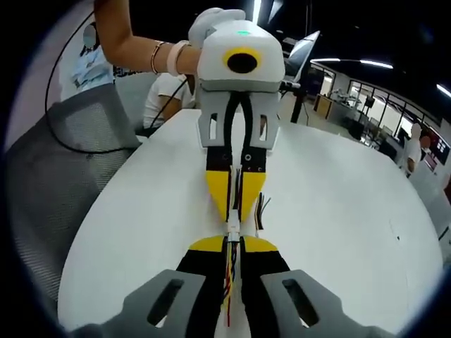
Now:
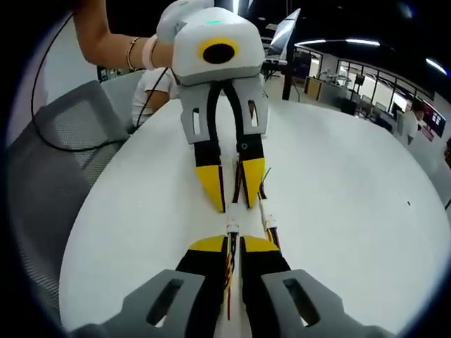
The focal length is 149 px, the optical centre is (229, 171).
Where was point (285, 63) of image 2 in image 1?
[298, 86]
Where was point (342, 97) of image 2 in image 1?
[351, 118]
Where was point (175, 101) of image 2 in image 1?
[187, 110]
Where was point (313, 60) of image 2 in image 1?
[326, 78]
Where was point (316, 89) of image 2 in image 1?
[325, 108]
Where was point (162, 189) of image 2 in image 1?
[171, 200]
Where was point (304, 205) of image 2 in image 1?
[297, 230]
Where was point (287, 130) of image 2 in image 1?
[292, 154]
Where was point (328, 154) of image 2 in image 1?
[327, 181]
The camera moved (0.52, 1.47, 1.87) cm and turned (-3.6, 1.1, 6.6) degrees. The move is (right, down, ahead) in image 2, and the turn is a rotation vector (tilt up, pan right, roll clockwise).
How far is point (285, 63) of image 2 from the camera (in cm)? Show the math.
Match in image 1: (298, 86)
Lens distortion: too large to triangulate
Depth by eye ≈ 38.6 cm
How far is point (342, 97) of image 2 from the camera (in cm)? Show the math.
Match in image 1: (351, 118)
Lens distortion: too large to triangulate
Depth by eye ≈ 323.8 cm
